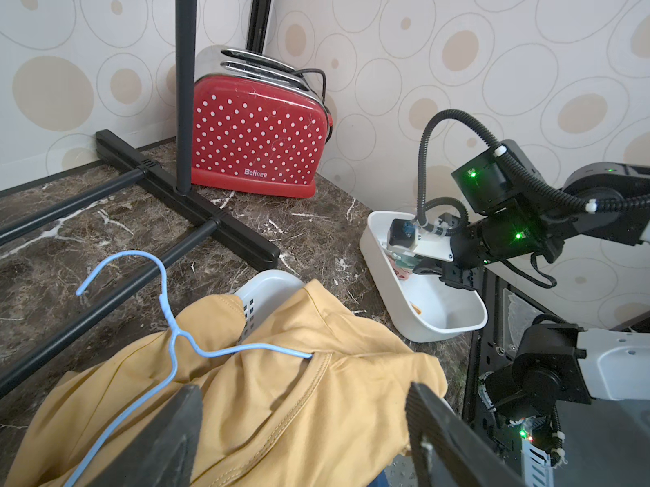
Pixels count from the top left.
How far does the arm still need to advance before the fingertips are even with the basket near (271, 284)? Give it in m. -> The basket near (271, 284): 0.204 m.
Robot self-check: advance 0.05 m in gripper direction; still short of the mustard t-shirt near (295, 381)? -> Yes
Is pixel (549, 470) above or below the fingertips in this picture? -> Pixel (549, 470) appears below the fingertips in the picture.
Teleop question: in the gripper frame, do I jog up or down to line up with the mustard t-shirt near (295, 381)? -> Go down.
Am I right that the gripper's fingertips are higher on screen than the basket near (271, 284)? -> No.
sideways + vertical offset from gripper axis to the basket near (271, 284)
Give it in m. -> Go 0.038 m to the left and 0.096 m down.
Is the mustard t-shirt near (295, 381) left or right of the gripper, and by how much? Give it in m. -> About 0.006 m to the left, I think.
